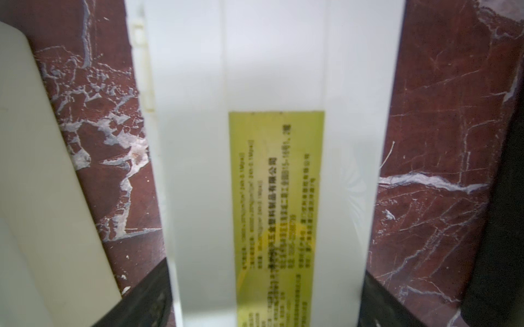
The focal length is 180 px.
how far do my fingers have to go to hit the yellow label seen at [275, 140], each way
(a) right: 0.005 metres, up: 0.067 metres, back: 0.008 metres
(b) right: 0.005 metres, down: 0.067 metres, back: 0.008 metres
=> (a)
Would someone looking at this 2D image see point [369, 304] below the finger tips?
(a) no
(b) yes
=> (b)
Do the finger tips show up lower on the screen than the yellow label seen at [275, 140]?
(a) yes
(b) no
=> (a)
